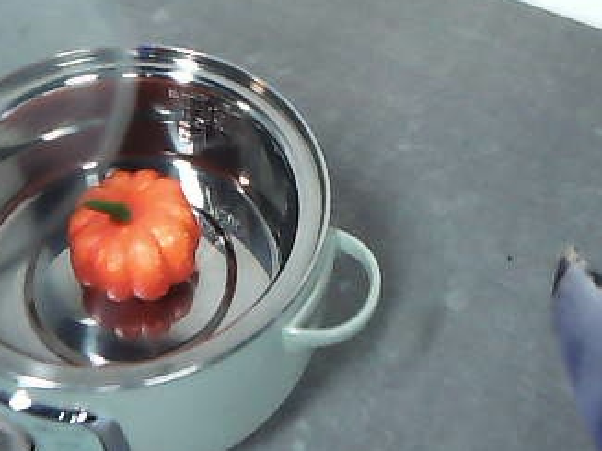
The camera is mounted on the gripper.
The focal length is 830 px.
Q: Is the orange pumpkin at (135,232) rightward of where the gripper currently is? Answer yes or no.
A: no
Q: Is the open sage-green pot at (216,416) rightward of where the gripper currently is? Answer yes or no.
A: no
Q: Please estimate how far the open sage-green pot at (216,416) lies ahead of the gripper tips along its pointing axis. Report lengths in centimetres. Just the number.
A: 23.6
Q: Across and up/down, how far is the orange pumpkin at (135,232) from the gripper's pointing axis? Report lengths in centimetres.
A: left 7.6, down 16.4
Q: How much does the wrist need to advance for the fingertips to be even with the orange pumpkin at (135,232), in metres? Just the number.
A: 0.310
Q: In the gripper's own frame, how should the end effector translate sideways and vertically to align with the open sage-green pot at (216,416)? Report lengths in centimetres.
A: left 2.6, down 23.3
